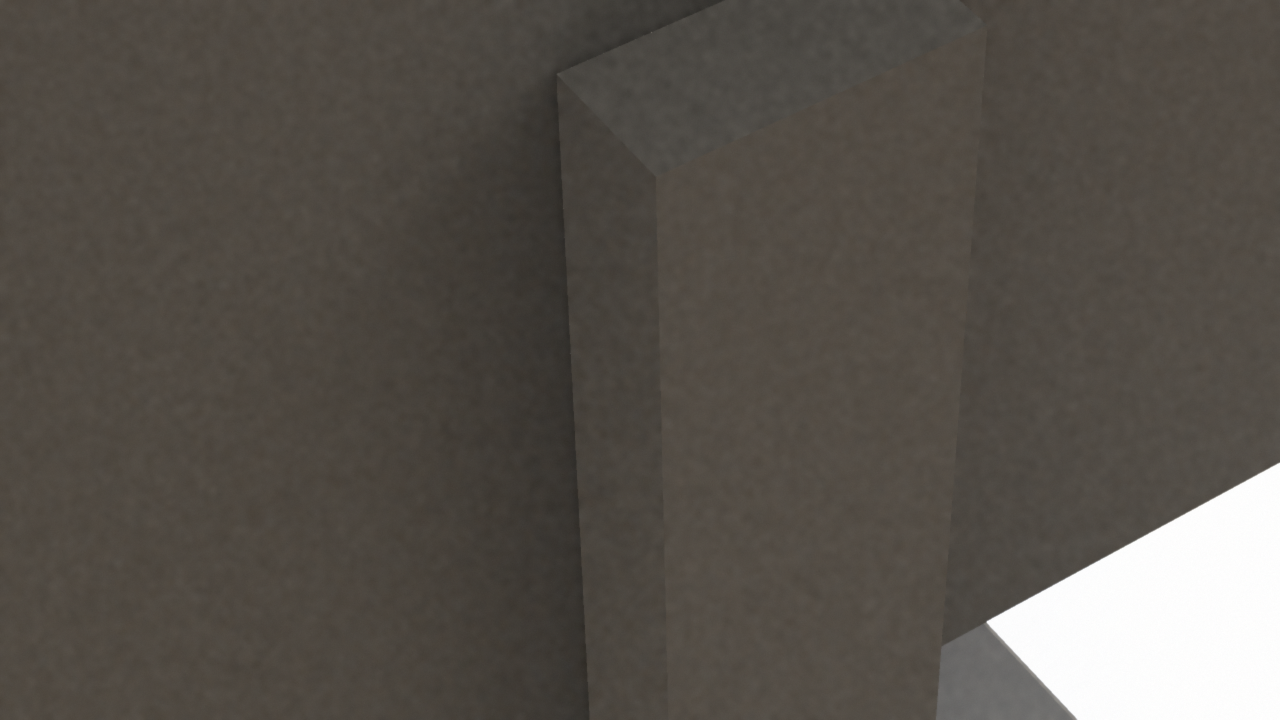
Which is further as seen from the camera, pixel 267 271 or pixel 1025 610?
pixel 1025 610

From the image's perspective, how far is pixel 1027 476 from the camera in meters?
0.582

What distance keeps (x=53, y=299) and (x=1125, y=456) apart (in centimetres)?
24.5

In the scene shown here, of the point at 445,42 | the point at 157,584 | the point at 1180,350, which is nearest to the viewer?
the point at 445,42

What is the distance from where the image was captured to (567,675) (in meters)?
0.539

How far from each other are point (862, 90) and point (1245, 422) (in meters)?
0.198

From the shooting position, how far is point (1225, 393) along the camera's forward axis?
1.980 feet

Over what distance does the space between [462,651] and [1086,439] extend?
13.3 cm

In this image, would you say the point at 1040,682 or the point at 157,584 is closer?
the point at 157,584

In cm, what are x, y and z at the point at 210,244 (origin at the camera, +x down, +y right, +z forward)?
(-1.5, -5.7, 42.8)

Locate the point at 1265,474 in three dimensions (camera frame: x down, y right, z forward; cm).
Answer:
(2.7, 14.8, 76.4)

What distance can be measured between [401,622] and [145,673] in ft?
0.149

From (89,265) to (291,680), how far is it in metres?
0.101

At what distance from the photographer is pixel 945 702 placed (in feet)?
2.317

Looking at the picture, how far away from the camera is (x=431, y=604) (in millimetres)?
505

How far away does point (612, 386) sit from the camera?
474mm

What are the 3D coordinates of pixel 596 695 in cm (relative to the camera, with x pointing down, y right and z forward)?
(5.6, -0.7, 53.9)

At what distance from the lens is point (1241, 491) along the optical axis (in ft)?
2.494

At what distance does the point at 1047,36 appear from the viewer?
0.504 m

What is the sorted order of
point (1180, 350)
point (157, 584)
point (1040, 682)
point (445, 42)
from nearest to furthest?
point (445, 42) → point (157, 584) → point (1180, 350) → point (1040, 682)

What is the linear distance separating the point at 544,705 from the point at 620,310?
105 mm

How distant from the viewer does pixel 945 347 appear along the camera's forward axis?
49.2 centimetres
